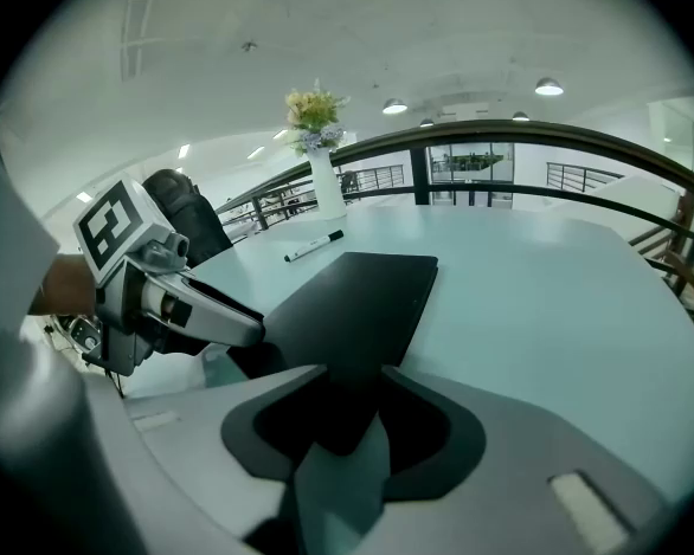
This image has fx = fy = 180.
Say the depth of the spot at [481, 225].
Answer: 31.3 cm
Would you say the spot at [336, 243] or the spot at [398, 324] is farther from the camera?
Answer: the spot at [336, 243]
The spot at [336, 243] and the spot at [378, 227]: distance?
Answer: 11.2 cm
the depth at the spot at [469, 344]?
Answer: 11.9 cm
